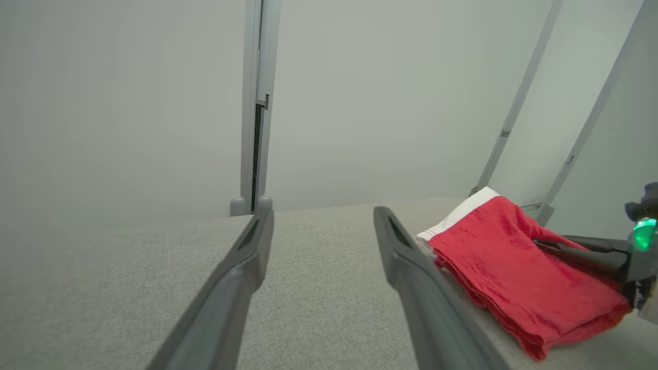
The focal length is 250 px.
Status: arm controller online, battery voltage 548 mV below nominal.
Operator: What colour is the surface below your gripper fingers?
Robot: Grey
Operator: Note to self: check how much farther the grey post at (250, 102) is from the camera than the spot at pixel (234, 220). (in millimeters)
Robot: 218 mm
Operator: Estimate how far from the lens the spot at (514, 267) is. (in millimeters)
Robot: 257 mm
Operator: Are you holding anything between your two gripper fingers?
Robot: No, there is nothing between my fingers.
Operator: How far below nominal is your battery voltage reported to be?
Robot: My battery voltage is reported as 548 mV below nominal.
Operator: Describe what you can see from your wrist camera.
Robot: My two dark gripper fingers are open over a plain, light grey surface. On the right is a folded red cloth with a white edge, with another dark gripper-like device with a green light reaching over it. Pale panels and metal posts stand in the background.
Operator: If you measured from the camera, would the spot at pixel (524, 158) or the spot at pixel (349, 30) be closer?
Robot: the spot at pixel (349, 30)
